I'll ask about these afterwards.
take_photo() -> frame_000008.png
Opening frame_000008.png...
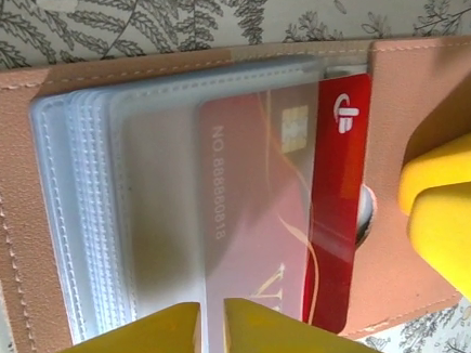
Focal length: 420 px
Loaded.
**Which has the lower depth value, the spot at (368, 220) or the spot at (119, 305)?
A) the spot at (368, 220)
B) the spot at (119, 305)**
B) the spot at (119, 305)

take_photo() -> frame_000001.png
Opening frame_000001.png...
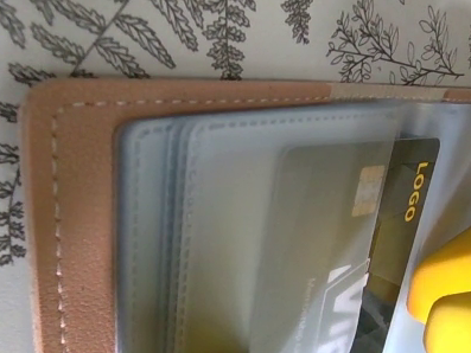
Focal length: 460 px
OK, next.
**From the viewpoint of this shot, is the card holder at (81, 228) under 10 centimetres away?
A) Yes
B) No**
A) Yes

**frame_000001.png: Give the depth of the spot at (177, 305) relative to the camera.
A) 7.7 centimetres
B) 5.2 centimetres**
A) 7.7 centimetres

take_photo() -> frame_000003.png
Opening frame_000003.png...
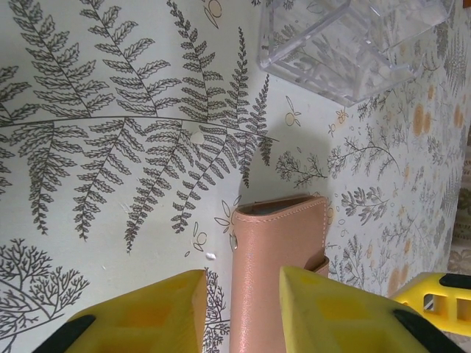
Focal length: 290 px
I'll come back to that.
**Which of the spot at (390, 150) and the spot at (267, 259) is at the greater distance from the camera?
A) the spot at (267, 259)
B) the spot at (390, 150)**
B) the spot at (390, 150)

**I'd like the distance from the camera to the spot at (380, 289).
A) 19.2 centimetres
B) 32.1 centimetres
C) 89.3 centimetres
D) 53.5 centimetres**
B) 32.1 centimetres

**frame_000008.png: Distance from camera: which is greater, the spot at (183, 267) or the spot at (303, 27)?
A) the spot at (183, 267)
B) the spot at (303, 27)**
B) the spot at (303, 27)

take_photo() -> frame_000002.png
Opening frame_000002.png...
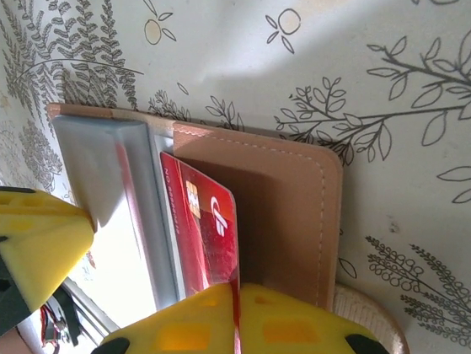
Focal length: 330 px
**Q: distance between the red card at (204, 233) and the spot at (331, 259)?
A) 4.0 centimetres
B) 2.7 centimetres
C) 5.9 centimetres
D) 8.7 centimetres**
A) 4.0 centimetres

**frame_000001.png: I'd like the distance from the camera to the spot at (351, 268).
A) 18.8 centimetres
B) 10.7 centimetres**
B) 10.7 centimetres

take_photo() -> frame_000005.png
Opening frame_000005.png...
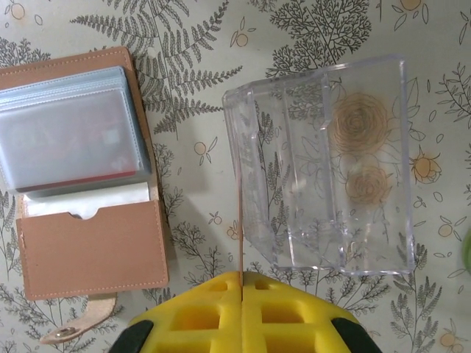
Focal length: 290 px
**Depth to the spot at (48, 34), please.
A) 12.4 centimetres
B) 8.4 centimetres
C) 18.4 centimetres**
C) 18.4 centimetres

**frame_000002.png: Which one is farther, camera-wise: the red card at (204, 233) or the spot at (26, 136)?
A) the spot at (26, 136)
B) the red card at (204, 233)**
A) the spot at (26, 136)

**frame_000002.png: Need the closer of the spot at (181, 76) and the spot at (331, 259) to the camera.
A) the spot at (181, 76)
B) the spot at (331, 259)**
B) the spot at (331, 259)

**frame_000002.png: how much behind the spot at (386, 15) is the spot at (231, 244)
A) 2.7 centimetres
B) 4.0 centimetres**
A) 2.7 centimetres

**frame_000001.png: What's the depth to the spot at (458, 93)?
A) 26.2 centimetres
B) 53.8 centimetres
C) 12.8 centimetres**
C) 12.8 centimetres

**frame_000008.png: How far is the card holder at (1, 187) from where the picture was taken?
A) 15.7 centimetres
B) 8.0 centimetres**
B) 8.0 centimetres

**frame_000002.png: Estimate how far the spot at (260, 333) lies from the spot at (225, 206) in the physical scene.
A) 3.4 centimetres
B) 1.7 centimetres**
A) 3.4 centimetres

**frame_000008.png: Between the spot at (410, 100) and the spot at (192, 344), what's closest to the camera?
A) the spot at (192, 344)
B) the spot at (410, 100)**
A) the spot at (192, 344)

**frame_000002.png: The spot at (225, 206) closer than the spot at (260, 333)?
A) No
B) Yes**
A) No

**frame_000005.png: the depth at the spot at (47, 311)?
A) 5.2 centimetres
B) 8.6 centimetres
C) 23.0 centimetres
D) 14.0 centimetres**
C) 23.0 centimetres

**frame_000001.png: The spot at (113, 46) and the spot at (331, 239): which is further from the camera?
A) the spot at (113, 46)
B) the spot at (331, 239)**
B) the spot at (331, 239)

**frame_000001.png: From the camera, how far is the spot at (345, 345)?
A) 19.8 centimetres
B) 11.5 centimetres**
B) 11.5 centimetres

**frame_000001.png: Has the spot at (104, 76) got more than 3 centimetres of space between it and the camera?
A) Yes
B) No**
A) Yes

